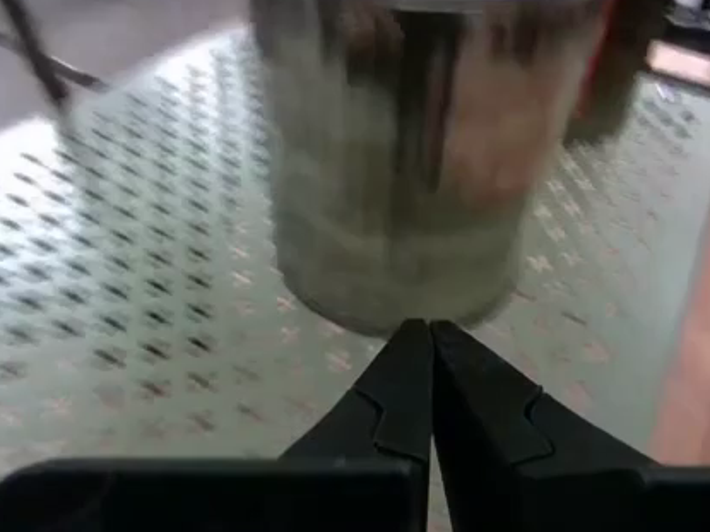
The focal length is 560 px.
Range to point 139,259?
a) 252 millimetres
b) 516 millimetres
c) 176 millimetres
d) 360 millimetres
c
What's the distance from my viewpoint to point 548,247?
a) 186 millimetres
b) 93 millimetres
c) 47 millimetres
d) 371 millimetres
a
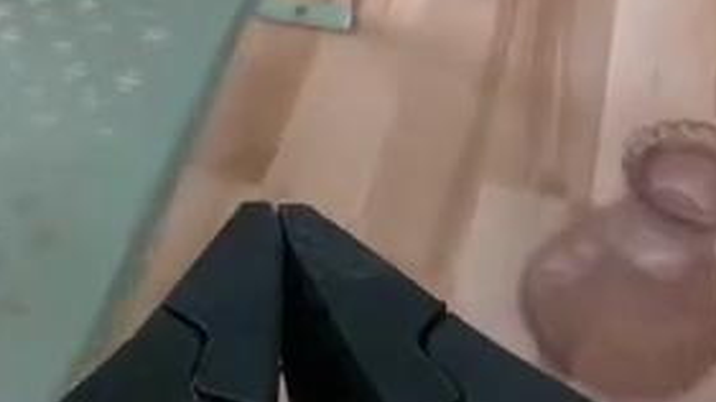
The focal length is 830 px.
Range to point 472,217?
a) 363 millimetres
b) 531 millimetres
a
What's the distance from my viewpoint to point 617,80?
a) 568 millimetres
b) 404 millimetres
c) 797 millimetres
d) 1120 millimetres
b
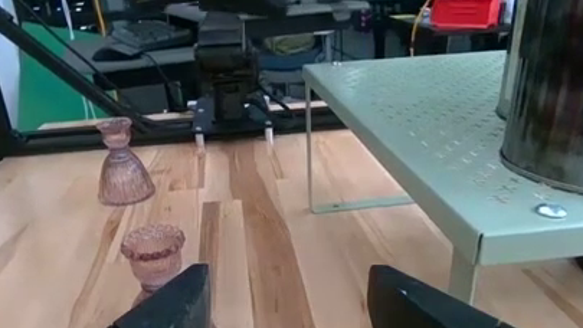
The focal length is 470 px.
Range to point 315,26?
a) 1196 millimetres
b) 1695 millimetres
a
What's the distance from my viewpoint to point 573,68?
a) 171 millimetres
b) 293 millimetres
c) 853 millimetres
d) 500 millimetres
a
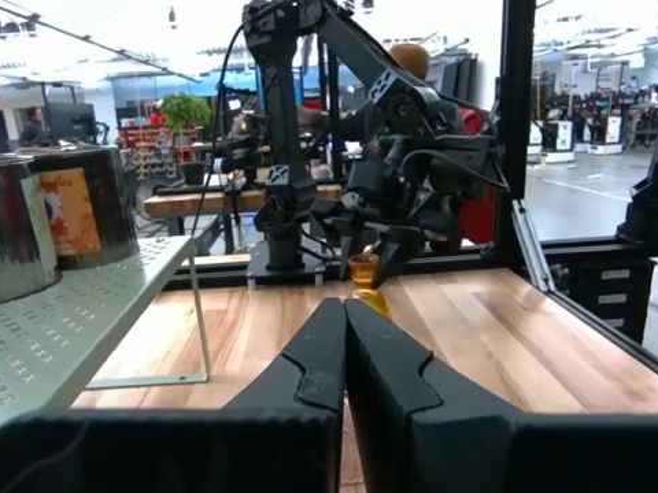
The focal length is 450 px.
Range to point 358,47?
a) 576 millimetres
b) 921 millimetres
c) 1475 millimetres
a
What's the distance from my viewpoint to point 0,230?
a) 1294 millimetres
b) 599 millimetres
c) 277 millimetres
c
